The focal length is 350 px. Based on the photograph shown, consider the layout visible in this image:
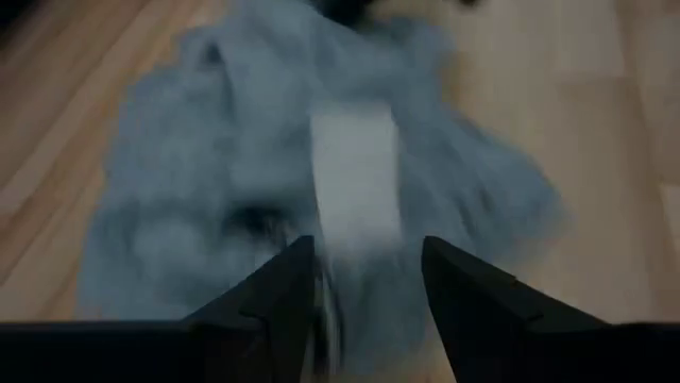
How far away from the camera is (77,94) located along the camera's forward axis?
26.6 centimetres

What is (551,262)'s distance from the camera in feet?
0.56

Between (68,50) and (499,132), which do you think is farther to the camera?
(68,50)

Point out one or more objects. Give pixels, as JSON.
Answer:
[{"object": "white label", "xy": [363, 253]}]

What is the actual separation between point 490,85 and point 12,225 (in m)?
0.32

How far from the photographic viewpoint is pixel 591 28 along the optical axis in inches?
9.57

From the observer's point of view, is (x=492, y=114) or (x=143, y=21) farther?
(x=143, y=21)

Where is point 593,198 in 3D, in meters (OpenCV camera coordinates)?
(0.136, 0.002, 0.185)

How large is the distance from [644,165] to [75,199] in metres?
0.34

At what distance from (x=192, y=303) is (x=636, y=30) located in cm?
32.7

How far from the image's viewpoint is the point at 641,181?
0.614 ft

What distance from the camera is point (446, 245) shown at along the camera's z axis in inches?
3.87

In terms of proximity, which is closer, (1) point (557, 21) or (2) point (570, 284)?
(2) point (570, 284)

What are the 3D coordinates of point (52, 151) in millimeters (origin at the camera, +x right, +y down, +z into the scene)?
(-204, -30, 239)

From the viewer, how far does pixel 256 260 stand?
0.14 metres

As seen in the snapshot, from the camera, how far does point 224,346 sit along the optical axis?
1.60 inches

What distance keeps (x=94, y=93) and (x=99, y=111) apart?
0.074ft

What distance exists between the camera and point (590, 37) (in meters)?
0.24
